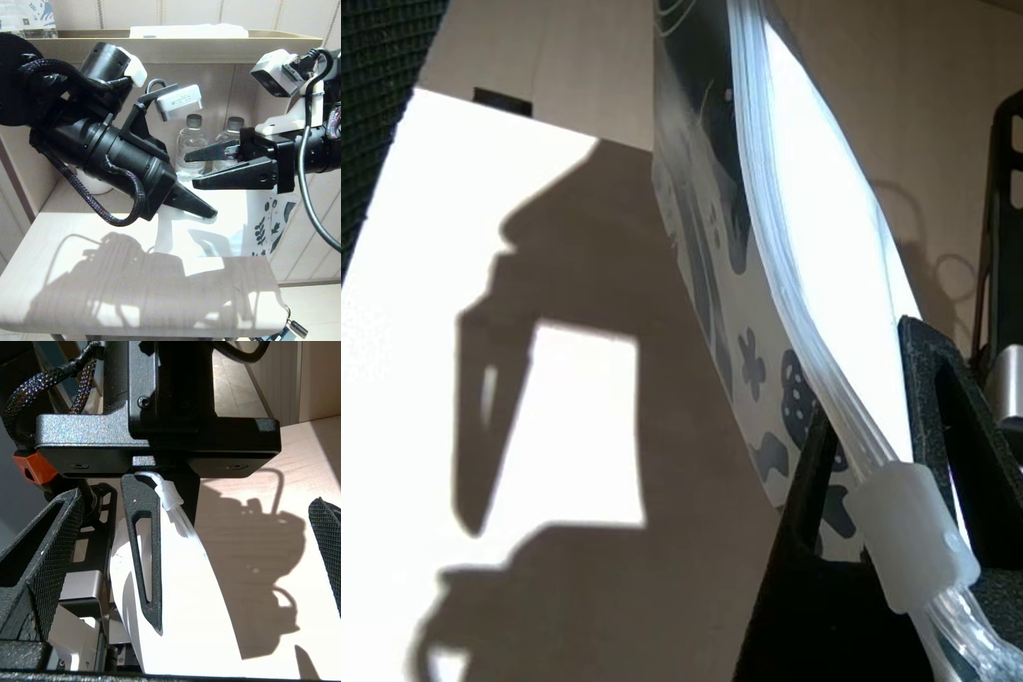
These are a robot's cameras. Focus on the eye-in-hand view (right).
### What's the distance from my viewpoint to the point at column 670, row 350 (mm)?
295 mm

### Please tell me the depth of the point at column 703, row 471 as seen from the camera. Answer in mm.
282 mm

### So which is further, the point at column 1016, row 73 or the point at column 617, row 663?
the point at column 1016, row 73

### Is it more than 600 mm from the camera to the point at column 396, row 608?
no

### Estimate depth: the point at column 639, row 569. Answer in mm.
268 mm

### How far is the point at column 617, row 464 from me, looking through this camera (mm)?
278 mm

